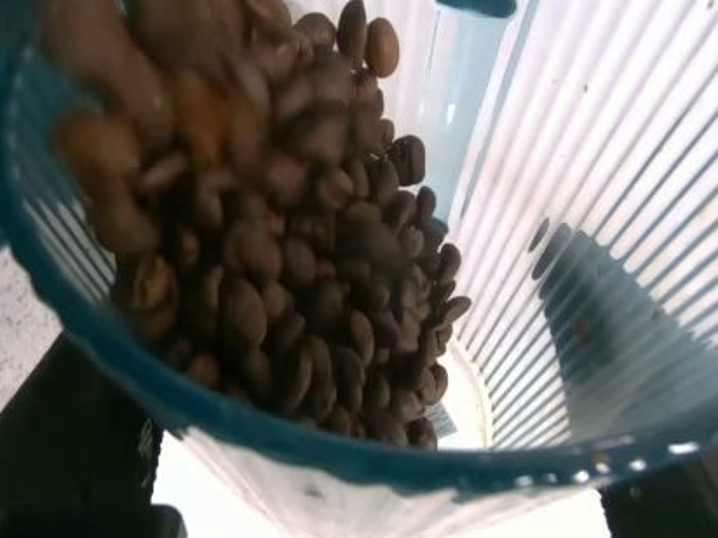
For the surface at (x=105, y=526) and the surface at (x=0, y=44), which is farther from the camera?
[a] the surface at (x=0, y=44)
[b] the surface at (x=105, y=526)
a
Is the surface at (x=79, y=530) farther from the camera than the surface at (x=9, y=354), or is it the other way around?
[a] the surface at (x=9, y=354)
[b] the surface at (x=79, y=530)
a
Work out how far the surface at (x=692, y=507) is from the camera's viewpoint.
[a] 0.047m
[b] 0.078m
b
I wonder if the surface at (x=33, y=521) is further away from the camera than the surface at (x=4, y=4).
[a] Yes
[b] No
b
